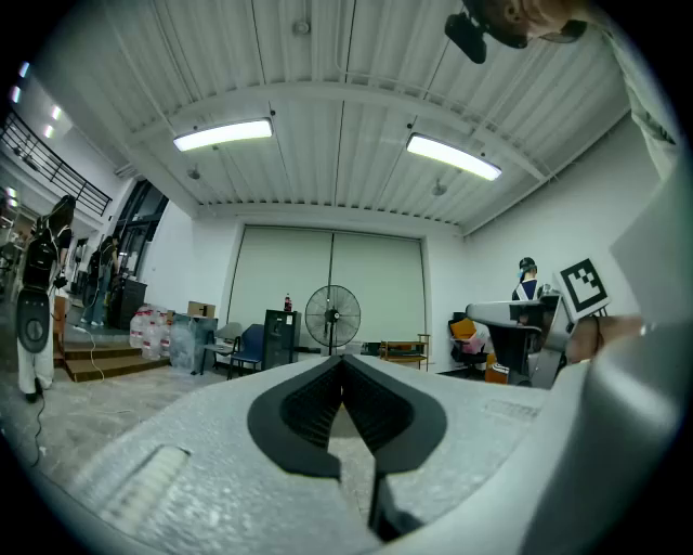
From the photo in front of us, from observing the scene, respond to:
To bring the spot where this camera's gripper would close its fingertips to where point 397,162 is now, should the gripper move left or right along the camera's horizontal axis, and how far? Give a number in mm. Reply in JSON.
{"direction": "right", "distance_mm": 712}

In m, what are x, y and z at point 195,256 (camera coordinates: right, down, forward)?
(-2.717, -0.359, 2.451)

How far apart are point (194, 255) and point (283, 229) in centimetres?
179.4

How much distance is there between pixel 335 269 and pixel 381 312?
1.092 m

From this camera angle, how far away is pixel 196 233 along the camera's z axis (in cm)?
255.2

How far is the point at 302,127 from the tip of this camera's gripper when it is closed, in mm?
2130

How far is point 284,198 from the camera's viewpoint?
2.645 m

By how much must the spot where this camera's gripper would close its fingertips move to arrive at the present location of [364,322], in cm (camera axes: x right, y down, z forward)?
(37.4, 72.6, 253.3)

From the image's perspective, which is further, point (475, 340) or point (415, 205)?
point (415, 205)

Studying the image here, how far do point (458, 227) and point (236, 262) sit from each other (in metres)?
4.487

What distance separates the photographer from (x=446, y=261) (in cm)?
282.5

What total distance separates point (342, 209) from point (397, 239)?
47.56 inches

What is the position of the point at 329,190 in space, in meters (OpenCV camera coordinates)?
(-0.183, -1.350, 2.414)

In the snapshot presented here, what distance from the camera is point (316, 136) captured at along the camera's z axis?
4.914 feet

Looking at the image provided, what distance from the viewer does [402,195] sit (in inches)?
94.16

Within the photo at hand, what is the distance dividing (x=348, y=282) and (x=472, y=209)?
8.835 ft

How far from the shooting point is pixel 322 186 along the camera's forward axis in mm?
2346

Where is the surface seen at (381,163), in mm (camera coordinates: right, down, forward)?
(518, -1444, 1830)

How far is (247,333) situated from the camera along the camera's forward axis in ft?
6.893

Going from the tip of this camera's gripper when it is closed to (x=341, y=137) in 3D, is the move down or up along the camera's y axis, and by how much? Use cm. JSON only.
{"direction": "up", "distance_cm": 160.1}

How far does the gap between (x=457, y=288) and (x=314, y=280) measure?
265.2 cm

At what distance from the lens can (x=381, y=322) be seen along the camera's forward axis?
104.72 inches

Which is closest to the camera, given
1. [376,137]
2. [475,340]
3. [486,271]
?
[376,137]

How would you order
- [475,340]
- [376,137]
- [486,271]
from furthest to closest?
[486,271], [475,340], [376,137]

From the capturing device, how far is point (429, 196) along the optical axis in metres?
2.328

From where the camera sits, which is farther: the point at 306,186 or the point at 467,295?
the point at 467,295

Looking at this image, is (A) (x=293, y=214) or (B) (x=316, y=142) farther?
(A) (x=293, y=214)
